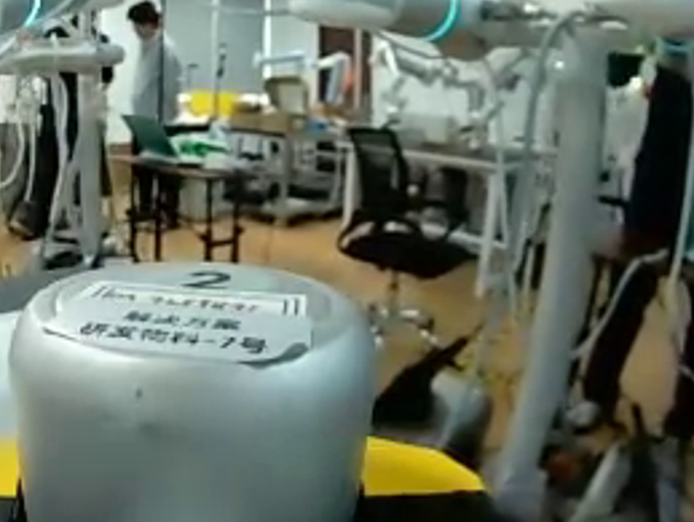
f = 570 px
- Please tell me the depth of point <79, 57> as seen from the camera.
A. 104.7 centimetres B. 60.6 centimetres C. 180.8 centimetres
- C
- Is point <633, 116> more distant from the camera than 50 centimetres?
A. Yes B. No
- A
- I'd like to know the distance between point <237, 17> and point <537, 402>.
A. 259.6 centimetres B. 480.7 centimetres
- B
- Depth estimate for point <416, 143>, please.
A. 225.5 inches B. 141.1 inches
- B
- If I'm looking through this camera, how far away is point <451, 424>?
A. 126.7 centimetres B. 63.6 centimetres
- A
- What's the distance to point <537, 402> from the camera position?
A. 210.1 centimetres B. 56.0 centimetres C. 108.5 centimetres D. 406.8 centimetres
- C
